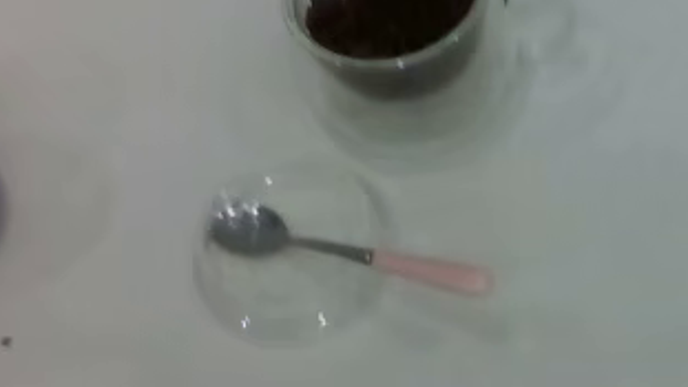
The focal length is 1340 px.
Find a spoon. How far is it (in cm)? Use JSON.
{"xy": [248, 231], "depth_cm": 58.8}
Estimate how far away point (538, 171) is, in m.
0.59
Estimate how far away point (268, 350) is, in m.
0.56
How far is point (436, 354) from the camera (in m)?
0.56
